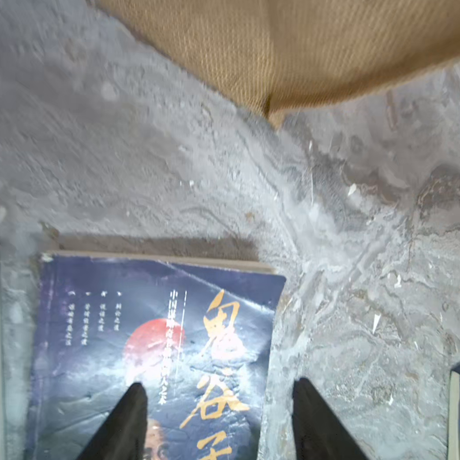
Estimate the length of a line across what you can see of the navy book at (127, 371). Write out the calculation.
Actual size ≈ 14.3 cm
Edge pixels: (33, 366), (265, 380)
Size in the image = √((265 − 33)² + (380 − 366)²) = 232 px
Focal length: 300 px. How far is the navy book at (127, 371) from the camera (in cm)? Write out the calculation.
Depth = focal length × actual size / size in the image = 300 × 14.3 / 232 = 18.5 cm
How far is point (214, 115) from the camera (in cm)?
20.3
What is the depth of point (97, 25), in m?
0.167
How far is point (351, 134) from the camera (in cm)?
26.5
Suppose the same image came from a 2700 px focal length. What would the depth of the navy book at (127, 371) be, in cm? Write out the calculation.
Depth = focal length × actual size / size in the image = 2700 × 14.3 / 232 = 166.4 cm
